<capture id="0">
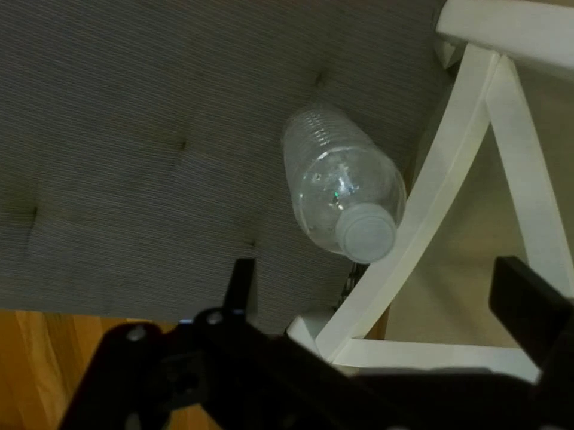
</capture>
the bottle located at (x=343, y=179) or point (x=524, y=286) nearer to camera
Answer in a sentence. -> When the bottle located at (x=343, y=179) and point (x=524, y=286) are compared by distance to the camera, the closer is point (x=524, y=286).
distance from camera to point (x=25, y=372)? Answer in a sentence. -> The z-distance from the camera to point (x=25, y=372) is 41.5 in.
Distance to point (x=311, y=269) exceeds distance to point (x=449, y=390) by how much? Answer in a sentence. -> Point (x=311, y=269) is farther from the camera than point (x=449, y=390) by 14.2 in.
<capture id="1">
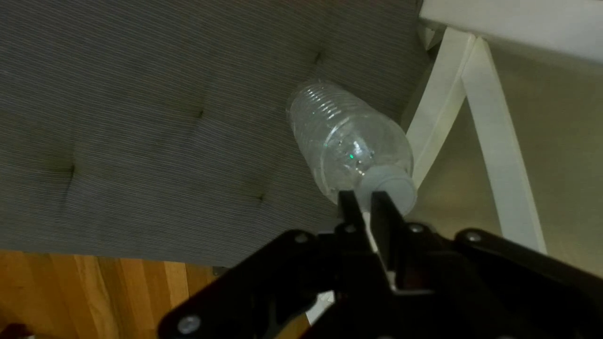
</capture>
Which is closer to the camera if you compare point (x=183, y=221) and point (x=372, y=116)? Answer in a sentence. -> Measured from the camera, the closer of point (x=183, y=221) and point (x=372, y=116) is point (x=372, y=116).
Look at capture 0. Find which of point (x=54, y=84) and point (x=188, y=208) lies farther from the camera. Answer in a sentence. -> Out of point (x=54, y=84) and point (x=188, y=208), the one further from the camera is point (x=188, y=208).
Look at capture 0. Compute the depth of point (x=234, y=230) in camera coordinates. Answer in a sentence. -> The camera is separated from point (x=234, y=230) by 16.4 in.
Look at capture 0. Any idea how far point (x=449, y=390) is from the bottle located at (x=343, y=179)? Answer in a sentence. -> The vector from point (x=449, y=390) to the bottle located at (x=343, y=179) has a length of 5.8 in.
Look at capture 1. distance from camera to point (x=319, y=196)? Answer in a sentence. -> In camera coordinates, point (x=319, y=196) has a depth of 16.1 in.
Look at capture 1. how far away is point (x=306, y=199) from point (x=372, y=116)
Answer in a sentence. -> Between point (x=372, y=116) and point (x=306, y=199), the distance is 8.4 in.
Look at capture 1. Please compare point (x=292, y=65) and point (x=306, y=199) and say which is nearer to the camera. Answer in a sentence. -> For point (x=292, y=65) versus point (x=306, y=199), closer to the camera is point (x=292, y=65).
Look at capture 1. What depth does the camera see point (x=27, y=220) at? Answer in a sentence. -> The distance from the camera to point (x=27, y=220) is 13.8 in.
